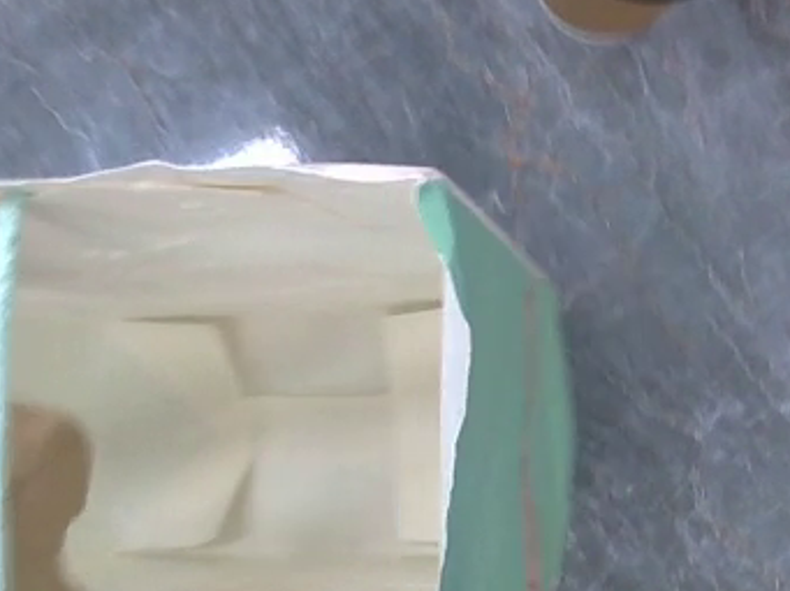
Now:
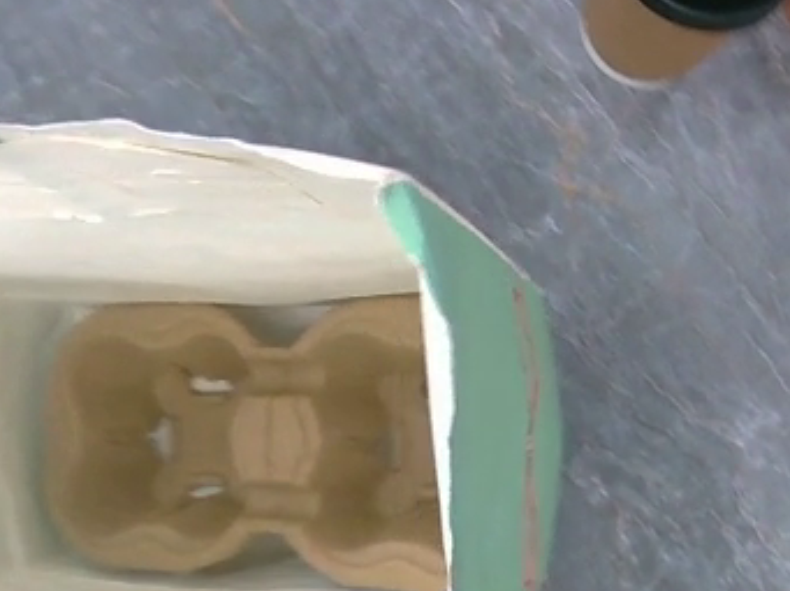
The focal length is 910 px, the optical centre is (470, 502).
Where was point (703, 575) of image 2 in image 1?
[653, 572]
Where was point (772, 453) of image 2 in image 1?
[733, 445]
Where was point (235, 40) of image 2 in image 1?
[148, 4]
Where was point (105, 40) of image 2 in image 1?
[9, 10]
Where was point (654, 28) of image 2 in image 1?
out of view
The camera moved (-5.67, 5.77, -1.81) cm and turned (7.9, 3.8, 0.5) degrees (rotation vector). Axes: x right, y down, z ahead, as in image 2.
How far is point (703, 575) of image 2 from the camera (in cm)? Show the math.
Same point in image 1: (653, 572)
Lens distortion: small
Without the rotation = (653, 572) rotated by (-7.9, -3.8, -0.5) degrees = (595, 698)
Shift in y = 698 - 575 = 123 px
Pixels from centre = 698 - 502 = 196 px
Depth = (focal length * move down - pixels from centre * move ahead) / shift = (910 * 5.77 - 196 * (-1.81)) / 123 = (5250.7 - (-354.76)) / 123 = 5605.46 / 123 = 45.6 cm
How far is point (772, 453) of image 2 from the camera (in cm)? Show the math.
Same point in image 1: (733, 445)
Lens distortion: small
Without the rotation = (733, 445) rotated by (-7.9, -3.8, -0.5) degrees = (669, 569)
Shift in y = 569 - 453 = 116 px
Pixels from centre = 569 - 502 = 67 px
Depth = (focal length * move down - pixels from centre * move ahead) / shift = (910 * 5.77 - 67 * (-1.81)) / 116 = (5250.7 - (-121.27)) / 116 = 5371.97 / 116 = 46.3 cm
